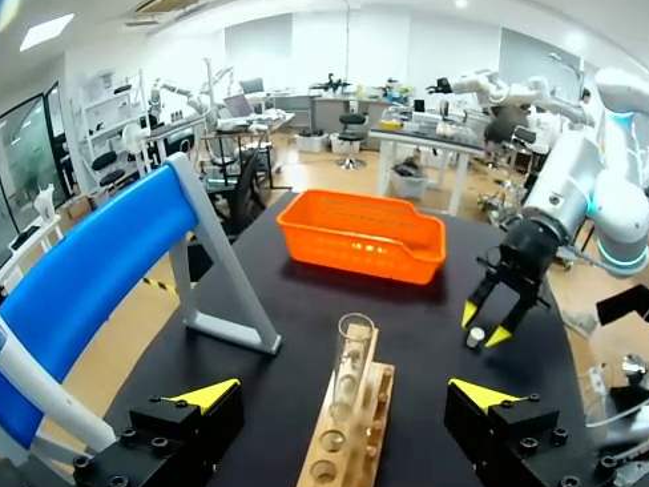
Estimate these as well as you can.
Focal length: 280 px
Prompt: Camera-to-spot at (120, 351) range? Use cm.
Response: 119.6 cm

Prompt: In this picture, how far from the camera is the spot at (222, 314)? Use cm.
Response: 43.0 cm

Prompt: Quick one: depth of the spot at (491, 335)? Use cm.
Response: 37.4 cm

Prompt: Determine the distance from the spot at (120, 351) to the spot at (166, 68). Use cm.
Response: 508.6 cm

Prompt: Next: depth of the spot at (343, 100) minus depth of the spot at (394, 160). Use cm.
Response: 71.5 cm

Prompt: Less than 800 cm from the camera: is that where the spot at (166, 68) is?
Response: yes

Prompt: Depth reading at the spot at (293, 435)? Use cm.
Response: 26.9 cm

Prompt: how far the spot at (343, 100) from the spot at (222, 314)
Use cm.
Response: 381.3 cm

